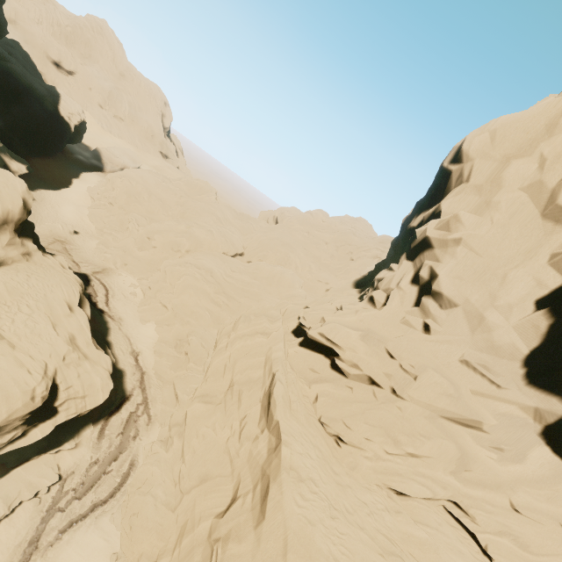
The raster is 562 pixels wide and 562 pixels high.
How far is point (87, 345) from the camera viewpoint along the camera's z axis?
22.7 meters

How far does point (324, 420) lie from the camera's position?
13000 mm

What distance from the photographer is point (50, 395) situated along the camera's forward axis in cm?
1791

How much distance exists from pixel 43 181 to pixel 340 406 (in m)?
63.4

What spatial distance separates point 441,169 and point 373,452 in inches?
542

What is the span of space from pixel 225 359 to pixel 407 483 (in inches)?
415

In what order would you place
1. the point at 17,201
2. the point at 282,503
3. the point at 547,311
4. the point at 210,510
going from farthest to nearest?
the point at 17,201, the point at 210,510, the point at 547,311, the point at 282,503

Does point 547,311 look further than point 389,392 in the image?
No

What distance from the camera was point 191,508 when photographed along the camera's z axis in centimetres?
1298

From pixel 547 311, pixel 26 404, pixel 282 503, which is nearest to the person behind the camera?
pixel 282 503

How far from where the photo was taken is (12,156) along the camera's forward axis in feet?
141

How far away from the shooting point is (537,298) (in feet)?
35.8

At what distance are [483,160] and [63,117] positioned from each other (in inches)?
2761

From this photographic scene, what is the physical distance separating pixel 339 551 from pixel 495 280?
1106cm

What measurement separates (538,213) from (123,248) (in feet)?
154

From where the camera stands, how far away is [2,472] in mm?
17969

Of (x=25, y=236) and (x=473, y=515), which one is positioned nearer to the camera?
(x=473, y=515)

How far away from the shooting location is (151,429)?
25047mm

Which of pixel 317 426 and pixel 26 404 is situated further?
pixel 26 404

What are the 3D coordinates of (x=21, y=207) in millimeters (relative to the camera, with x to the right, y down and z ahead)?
(-21571, -6095, 23359)

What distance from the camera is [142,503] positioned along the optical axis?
548 inches

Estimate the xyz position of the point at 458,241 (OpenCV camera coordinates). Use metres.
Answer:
(7.50, -1.65, 11.85)

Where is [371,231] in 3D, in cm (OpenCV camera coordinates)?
(2014, -1110, 6288)
